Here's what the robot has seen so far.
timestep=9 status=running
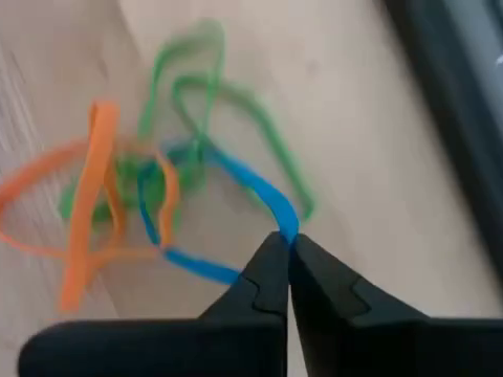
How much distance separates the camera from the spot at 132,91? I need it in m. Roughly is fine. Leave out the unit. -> 0.13
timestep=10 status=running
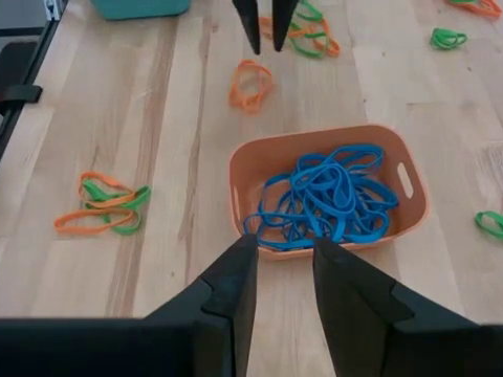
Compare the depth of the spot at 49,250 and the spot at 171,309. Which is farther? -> spot at 49,250
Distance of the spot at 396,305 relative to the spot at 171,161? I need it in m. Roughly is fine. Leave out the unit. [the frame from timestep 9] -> 0.10
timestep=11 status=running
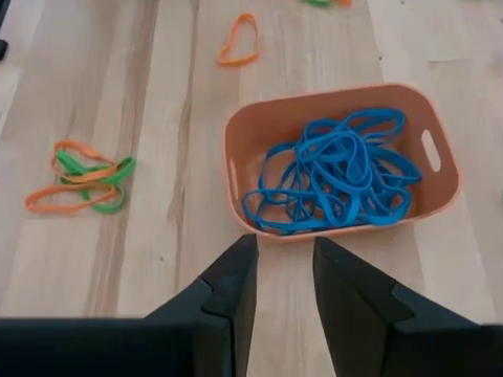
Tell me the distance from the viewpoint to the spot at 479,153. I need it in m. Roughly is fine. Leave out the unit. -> 0.29
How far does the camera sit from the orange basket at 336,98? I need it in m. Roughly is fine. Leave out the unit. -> 0.26
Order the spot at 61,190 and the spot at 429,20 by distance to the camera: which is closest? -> spot at 61,190
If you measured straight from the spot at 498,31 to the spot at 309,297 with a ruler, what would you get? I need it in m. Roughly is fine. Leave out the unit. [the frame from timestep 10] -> 0.42
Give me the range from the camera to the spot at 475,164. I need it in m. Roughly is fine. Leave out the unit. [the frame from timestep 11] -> 0.28
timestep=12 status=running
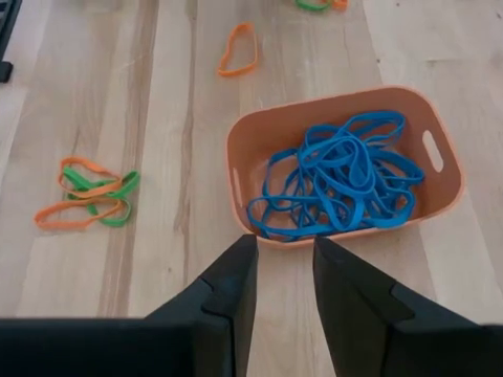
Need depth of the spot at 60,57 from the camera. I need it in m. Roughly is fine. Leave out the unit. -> 0.39
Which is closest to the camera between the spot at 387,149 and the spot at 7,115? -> spot at 387,149
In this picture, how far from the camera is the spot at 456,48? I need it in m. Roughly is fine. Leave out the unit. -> 0.33
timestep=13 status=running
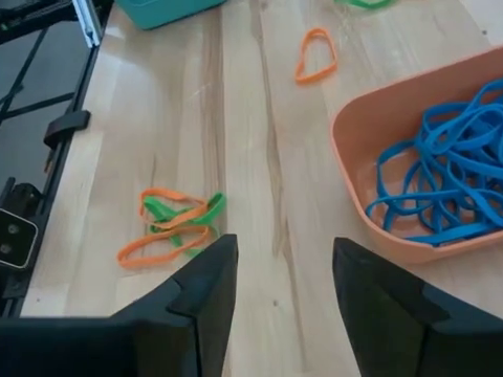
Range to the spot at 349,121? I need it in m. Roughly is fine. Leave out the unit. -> 0.22
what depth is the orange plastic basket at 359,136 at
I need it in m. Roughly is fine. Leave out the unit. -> 0.23
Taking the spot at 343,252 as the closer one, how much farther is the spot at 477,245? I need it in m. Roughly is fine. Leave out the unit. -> 0.09
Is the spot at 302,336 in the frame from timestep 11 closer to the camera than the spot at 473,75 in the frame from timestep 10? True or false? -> true
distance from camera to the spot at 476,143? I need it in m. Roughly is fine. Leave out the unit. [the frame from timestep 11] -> 0.29
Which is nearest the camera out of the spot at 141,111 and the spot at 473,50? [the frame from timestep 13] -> spot at 473,50
